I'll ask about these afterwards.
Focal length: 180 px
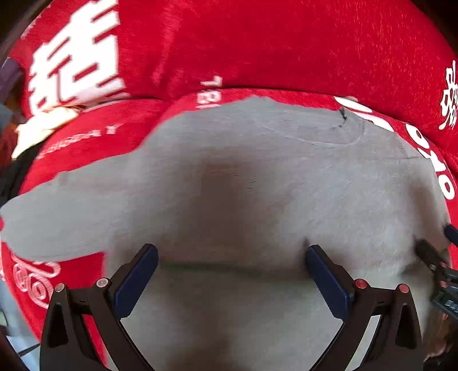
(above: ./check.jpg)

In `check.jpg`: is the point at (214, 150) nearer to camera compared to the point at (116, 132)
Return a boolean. True
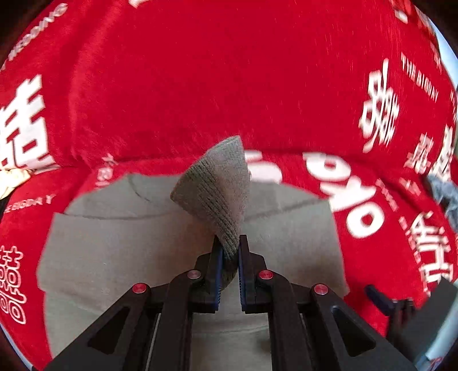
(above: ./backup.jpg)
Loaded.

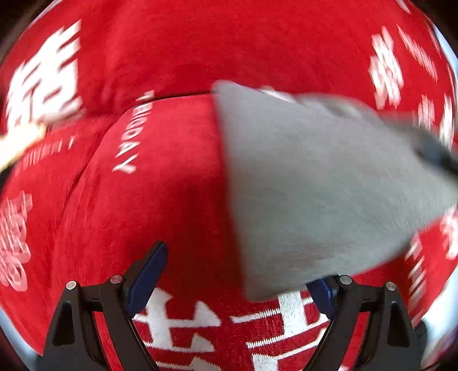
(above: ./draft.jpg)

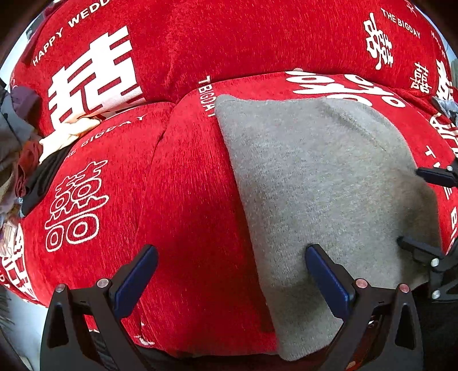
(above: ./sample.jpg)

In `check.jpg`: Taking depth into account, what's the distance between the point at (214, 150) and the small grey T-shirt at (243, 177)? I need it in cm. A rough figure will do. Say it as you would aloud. Four centimetres.
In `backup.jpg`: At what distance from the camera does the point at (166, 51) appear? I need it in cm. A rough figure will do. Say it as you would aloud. Seventeen centimetres.
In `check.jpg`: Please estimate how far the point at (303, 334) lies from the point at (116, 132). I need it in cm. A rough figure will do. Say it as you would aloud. Thirty-four centimetres.
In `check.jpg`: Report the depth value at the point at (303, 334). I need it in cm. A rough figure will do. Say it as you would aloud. Nine centimetres.
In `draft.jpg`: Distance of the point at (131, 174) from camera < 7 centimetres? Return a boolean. False
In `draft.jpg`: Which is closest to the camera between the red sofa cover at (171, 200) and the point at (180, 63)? The red sofa cover at (171, 200).
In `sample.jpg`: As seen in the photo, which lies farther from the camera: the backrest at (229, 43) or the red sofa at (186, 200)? The backrest.
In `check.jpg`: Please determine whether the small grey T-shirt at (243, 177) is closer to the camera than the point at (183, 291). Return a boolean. False
